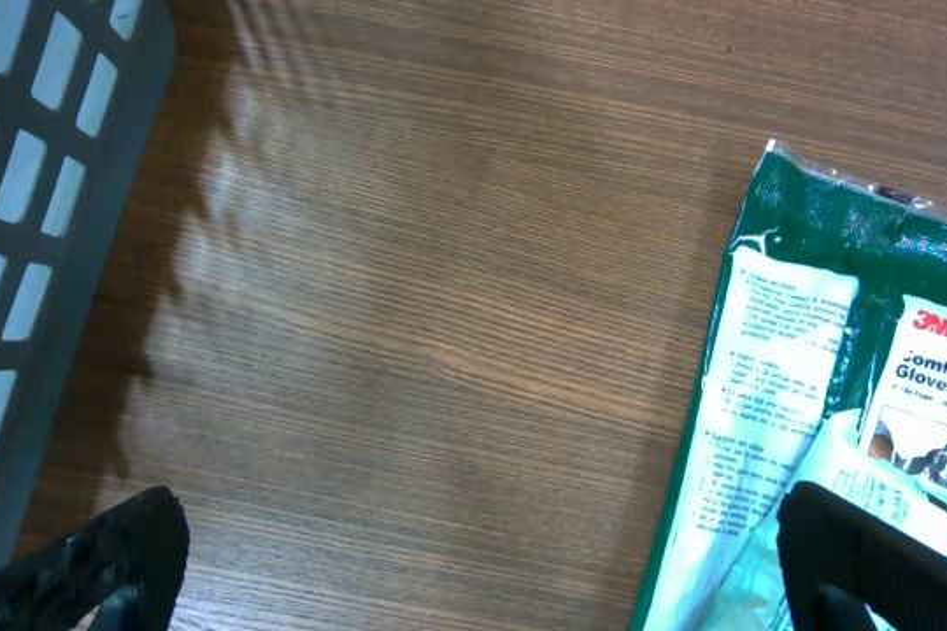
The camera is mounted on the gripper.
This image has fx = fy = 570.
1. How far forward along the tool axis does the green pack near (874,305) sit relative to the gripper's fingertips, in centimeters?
Approx. 13.9 cm
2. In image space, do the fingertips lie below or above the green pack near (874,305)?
Below
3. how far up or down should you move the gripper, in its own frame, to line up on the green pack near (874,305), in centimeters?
Down 2.5 cm
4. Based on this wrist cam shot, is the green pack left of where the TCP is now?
No
